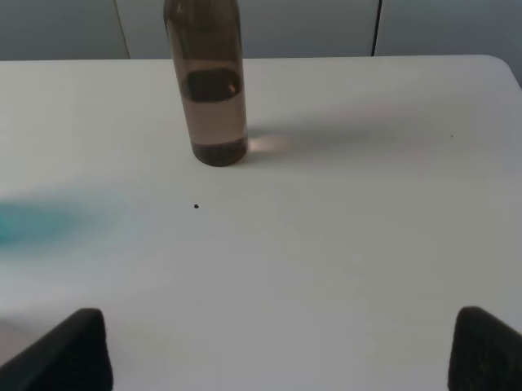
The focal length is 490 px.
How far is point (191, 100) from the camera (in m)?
0.467
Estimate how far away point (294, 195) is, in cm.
48.5
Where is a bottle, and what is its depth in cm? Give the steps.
Position in the image: (214, 90)
Opposite edges: (178, 84), (243, 79)
Span in pixels = √((243 - 178)² + (84 - 79)²) = 65 px
Physical span ≈ 6.1 cm
Distance = focal length · physical span / span in pixels = 490 · 6.1 / 65 = 46.0 cm
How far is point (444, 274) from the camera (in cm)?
41.5
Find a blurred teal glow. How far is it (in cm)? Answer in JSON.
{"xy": [49, 222], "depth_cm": 48.0}
